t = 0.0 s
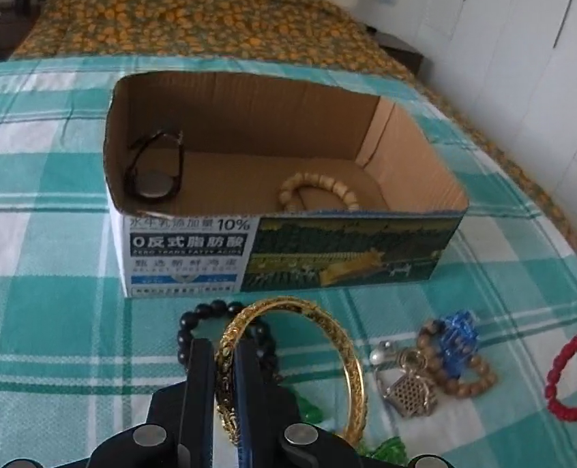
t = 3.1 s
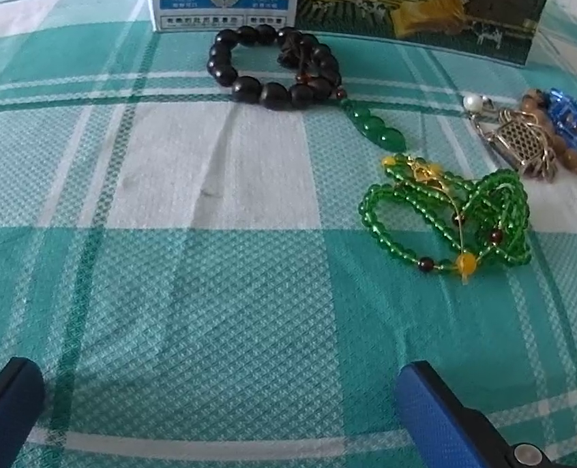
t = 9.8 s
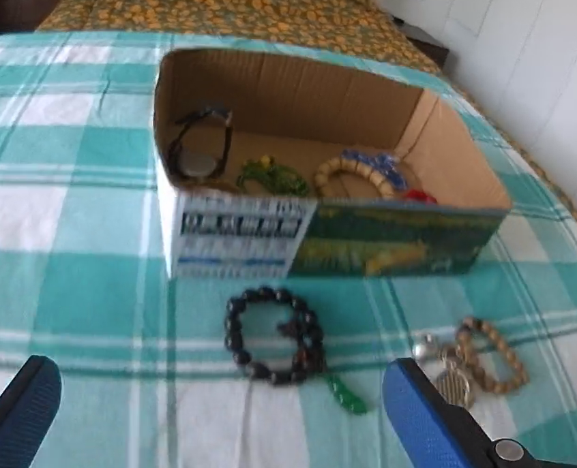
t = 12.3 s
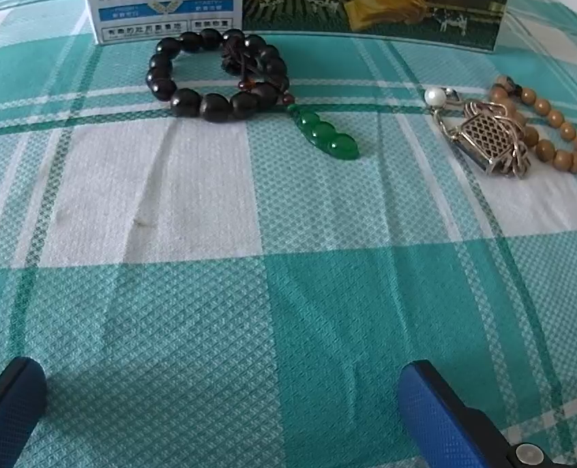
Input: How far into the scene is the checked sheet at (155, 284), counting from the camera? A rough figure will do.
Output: roughly 12 centimetres
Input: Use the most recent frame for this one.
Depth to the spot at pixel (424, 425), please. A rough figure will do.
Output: roughly 9 centimetres
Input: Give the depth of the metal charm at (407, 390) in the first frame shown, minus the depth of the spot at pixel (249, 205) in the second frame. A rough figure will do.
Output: 12 centimetres
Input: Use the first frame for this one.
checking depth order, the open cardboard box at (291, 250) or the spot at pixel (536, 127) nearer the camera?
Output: the open cardboard box at (291, 250)
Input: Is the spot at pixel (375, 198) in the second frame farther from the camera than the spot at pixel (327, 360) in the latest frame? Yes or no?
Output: yes
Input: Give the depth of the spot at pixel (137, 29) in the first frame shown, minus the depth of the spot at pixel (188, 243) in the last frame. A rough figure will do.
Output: 147 centimetres
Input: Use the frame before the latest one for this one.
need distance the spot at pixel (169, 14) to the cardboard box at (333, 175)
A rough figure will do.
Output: roughly 151 centimetres
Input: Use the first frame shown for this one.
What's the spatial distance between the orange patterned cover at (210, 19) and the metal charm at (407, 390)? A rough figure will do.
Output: roughly 193 centimetres
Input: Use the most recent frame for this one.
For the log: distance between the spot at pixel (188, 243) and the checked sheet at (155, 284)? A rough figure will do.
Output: roughly 2 centimetres
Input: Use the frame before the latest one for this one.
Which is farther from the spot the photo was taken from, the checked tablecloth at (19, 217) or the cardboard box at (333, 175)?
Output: the cardboard box
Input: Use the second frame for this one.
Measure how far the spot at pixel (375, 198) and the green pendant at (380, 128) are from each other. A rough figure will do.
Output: roughly 4 centimetres
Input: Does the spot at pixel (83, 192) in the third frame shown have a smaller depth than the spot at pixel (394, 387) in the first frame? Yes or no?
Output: no
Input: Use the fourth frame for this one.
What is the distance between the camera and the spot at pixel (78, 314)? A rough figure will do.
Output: roughly 11 centimetres
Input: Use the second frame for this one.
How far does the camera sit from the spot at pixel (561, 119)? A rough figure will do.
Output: roughly 22 centimetres
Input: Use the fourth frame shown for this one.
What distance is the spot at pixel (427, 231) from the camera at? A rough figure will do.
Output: roughly 15 centimetres
